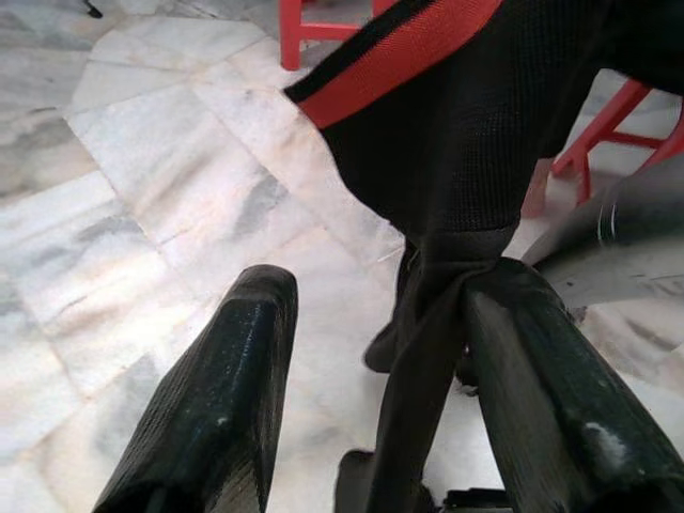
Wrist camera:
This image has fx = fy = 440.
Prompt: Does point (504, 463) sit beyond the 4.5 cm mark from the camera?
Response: Yes.

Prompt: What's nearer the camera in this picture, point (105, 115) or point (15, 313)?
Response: point (15, 313)

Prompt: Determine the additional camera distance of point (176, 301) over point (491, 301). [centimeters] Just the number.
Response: 82.3

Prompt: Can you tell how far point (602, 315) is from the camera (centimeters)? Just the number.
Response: 90.3

